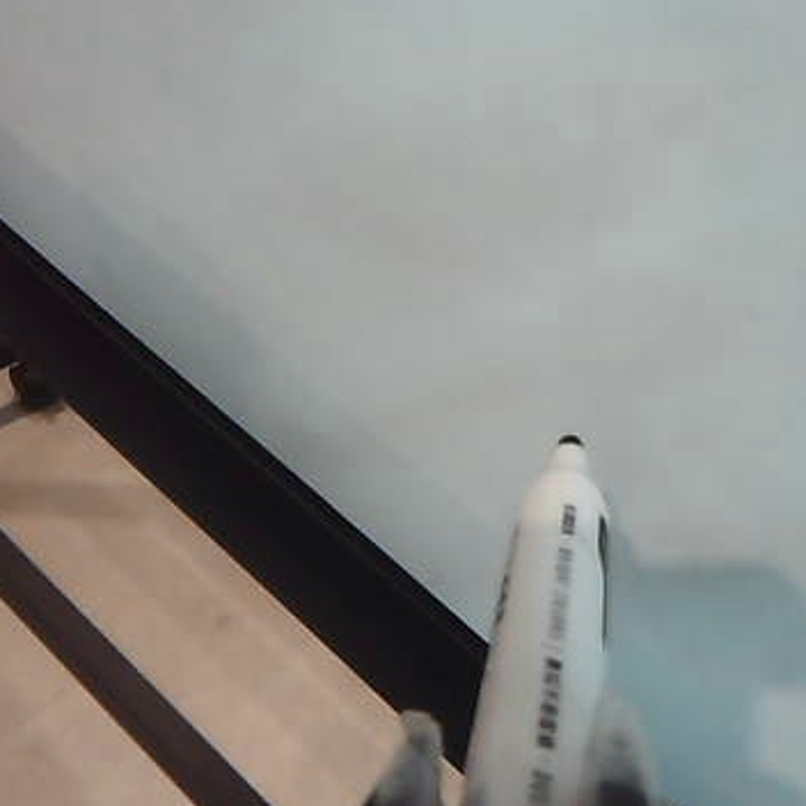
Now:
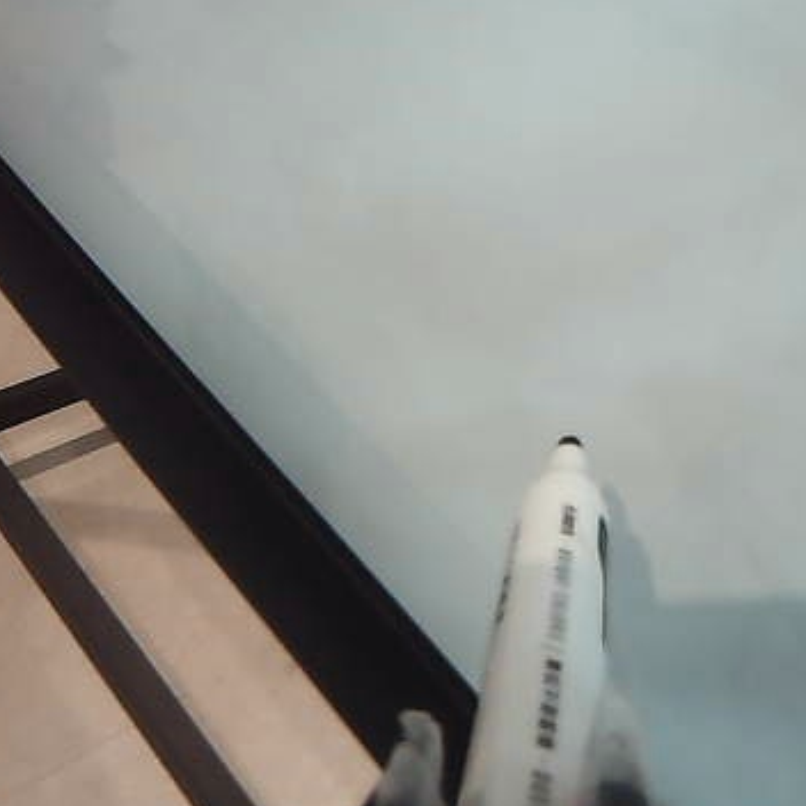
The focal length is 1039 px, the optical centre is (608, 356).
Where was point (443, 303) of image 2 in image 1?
[341, 205]
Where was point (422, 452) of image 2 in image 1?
[334, 350]
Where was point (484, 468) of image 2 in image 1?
[392, 355]
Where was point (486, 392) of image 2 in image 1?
[388, 283]
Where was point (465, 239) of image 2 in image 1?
[357, 142]
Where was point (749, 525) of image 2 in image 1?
[624, 366]
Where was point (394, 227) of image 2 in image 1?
[291, 139]
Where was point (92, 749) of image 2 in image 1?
[30, 715]
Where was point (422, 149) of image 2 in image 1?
[310, 62]
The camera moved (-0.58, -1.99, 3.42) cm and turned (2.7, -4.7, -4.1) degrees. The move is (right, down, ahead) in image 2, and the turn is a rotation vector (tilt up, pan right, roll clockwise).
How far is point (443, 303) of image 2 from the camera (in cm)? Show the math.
In image 1: (341, 205)
Lens distortion: small
Corrected for the turn = (341, 205) rotated by (-2.7, 4.7, 4.1) degrees = (441, 242)
Parallax in y = 242 − 303 = -61 px
Pixels from centre = 242 − 356 = -114 px
Depth = (focal length × move down − pixels from centre × move ahead) / parallax = (1039 × (-1.99) − (-114) × 3.42) / (-61) = (-2067.61 − (-389.88)) / (-61) = -1677.73 / (-61) = 27.5 cm
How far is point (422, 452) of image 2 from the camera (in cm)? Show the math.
In image 1: (334, 350)
Lens distortion: small
Corrected for the turn = (334, 350) rotated by (-2.7, 4.7, 4.1) degrees = (423, 382)
Parallax in y = 382 − 452 = -70 px
Pixels from centre = 382 − 356 = 26 px
Depth = (focal length × move down − pixels from centre × move ahead) / parallax = (1039 × (-1.99) − 26 × 3.42) / (-70) = (-2067.61 − 88.92) / (-70) = -2156.53 / (-70) = 30.8 cm
